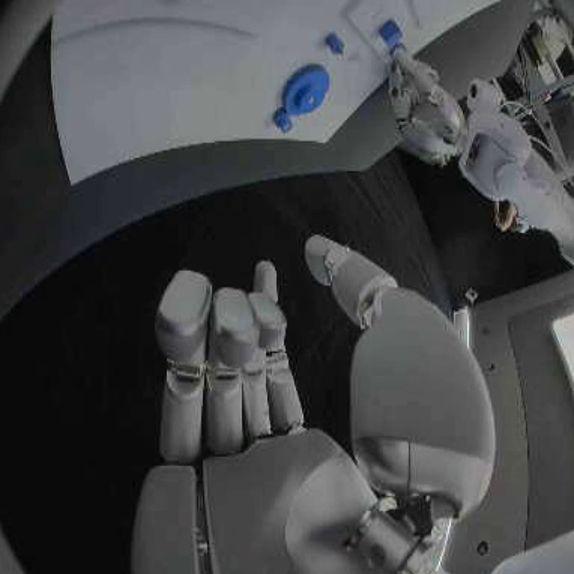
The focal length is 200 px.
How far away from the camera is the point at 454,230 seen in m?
2.267

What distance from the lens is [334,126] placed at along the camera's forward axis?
0.327m

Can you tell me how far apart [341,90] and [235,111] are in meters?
0.159

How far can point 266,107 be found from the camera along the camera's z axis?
20.8 centimetres

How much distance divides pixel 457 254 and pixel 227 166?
3330mm

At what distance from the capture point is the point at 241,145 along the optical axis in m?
0.248

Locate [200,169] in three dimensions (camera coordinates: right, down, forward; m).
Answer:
(-0.114, -0.125, 0.240)

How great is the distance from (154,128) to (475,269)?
364.6 centimetres

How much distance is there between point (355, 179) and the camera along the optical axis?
1.307 metres

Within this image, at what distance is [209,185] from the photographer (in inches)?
11.30

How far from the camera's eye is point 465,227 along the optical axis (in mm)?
2179

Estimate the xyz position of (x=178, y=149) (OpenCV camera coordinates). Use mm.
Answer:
(-117, -120, 185)

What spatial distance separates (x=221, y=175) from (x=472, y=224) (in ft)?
11.007

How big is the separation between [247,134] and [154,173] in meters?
0.118

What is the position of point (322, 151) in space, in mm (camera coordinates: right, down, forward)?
(73, -241, 408)

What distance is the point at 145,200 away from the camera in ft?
0.695

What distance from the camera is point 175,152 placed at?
0.610 feet
